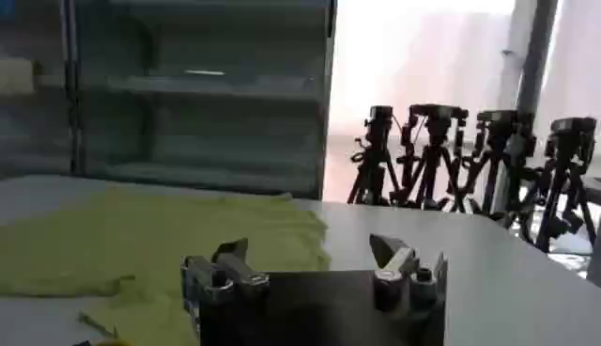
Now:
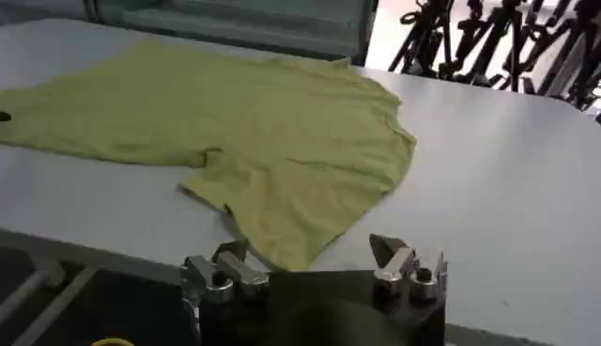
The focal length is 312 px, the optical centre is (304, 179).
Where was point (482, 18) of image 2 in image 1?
[415, 154]
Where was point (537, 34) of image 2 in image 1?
[467, 163]
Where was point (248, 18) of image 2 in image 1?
[218, 166]
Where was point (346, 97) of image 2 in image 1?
[279, 225]
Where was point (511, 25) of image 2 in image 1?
[442, 158]
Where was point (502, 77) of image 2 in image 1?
[449, 200]
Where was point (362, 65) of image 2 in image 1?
[316, 198]
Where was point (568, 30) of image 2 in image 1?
[489, 159]
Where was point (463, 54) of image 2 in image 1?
[409, 183]
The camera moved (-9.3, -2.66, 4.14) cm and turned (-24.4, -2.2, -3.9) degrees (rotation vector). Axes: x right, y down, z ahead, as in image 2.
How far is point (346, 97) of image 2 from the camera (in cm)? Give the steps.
Same point in image 1: (279, 225)
Lens distortion: small
Corrected for the turn = (279, 225) rotated by (24.4, 2.2, 3.9) degrees = (292, 88)
Disparity in x = 292 - 346 = -54 px
Pixels from centre = 292 - 304 = -12 px
Depth = (focal length · move right - pixels from centre · move ahead) / disparity = (312 · (-9.3) - (-12) · 4.14) / (-54) = (-2901.6 - (-49.68)) / (-54) = -2851.92 / (-54) = 52.8 cm
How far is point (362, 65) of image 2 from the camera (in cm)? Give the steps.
Same point in image 1: (316, 198)
Lens distortion: small
Corrected for the turn = (316, 198) rotated by (24.4, 2.2, 3.9) degrees = (333, 61)
Disparity in x = 333 - 362 = -29 px
Pixels from centre = 333 - 304 = 29 px
Depth = (focal length · move right - pixels from centre · move ahead) / disparity = (312 · (-9.3) - 29 · 4.14) / (-29) = (-2901.6 - 120.06) / (-29) = -3021.66 / (-29) = 104.2 cm
